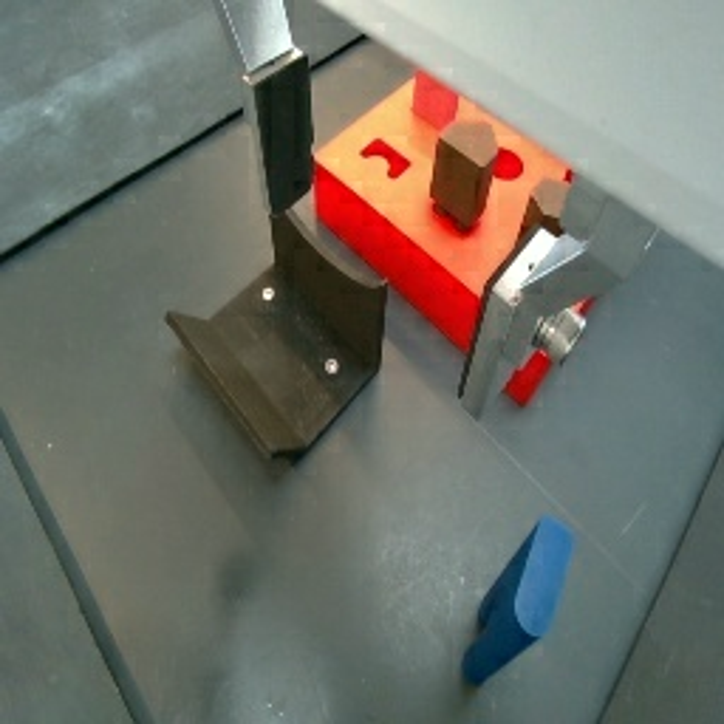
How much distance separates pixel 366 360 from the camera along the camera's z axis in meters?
0.339

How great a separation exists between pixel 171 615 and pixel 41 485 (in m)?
0.120

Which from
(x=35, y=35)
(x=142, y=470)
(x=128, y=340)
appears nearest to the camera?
(x=142, y=470)

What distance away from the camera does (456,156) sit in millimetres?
307

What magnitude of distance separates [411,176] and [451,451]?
174 millimetres

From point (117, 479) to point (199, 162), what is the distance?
263 mm

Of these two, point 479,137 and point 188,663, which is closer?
point 188,663

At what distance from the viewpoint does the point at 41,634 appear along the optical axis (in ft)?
0.769

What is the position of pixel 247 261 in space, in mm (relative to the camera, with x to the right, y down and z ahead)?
(-95, -67, 392)

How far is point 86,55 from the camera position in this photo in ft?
1.335

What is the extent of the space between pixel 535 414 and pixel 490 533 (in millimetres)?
82

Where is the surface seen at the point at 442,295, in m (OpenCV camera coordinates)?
(0.069, -0.038, 0.341)

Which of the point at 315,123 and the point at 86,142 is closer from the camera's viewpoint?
the point at 86,142

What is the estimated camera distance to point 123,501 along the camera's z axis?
0.966ft

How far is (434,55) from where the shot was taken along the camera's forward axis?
8.0cm

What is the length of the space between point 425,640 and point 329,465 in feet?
0.340

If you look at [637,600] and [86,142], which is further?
[86,142]

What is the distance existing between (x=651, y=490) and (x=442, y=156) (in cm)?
22.9

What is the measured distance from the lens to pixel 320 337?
349 mm

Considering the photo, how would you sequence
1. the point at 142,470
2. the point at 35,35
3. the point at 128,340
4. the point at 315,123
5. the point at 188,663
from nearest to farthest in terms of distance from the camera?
the point at 188,663 < the point at 142,470 < the point at 128,340 < the point at 35,35 < the point at 315,123

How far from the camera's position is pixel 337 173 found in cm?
36.9

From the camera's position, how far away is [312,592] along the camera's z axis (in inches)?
10.70

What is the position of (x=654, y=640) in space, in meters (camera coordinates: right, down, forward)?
(0.173, 0.120, 0.251)
